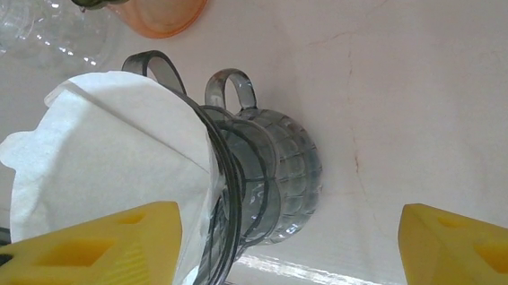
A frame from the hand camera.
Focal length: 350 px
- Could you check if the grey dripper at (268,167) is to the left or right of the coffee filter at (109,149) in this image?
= right
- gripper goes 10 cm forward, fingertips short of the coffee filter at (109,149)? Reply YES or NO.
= NO
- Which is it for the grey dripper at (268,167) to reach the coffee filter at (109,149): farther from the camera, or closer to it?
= closer
